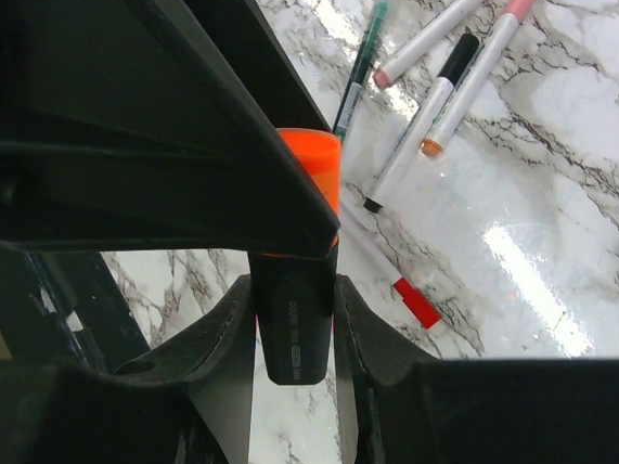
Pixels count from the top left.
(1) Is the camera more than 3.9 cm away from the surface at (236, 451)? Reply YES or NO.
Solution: YES
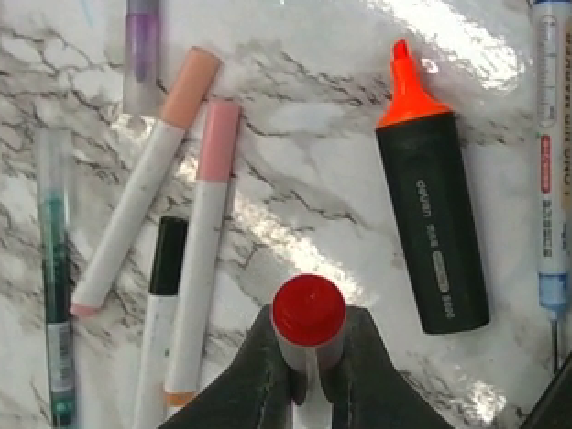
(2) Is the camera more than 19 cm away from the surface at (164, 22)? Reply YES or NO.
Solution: YES
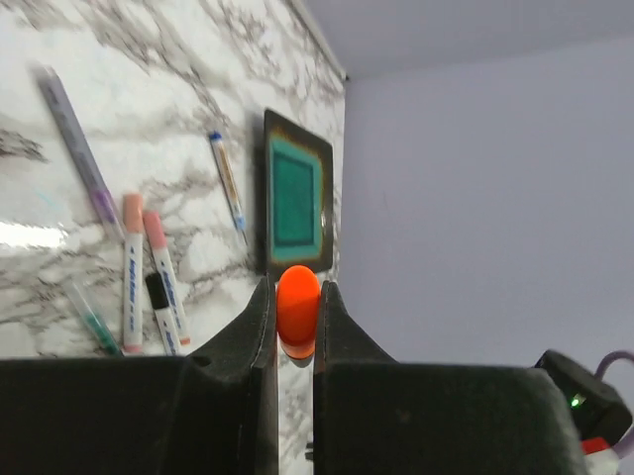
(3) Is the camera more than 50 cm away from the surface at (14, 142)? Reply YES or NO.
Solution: NO
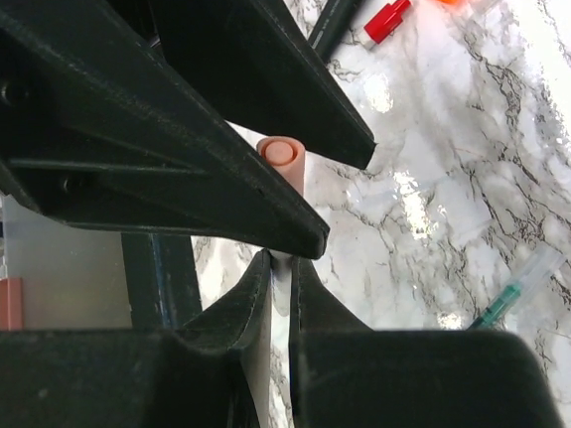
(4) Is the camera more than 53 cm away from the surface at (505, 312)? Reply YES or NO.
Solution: NO
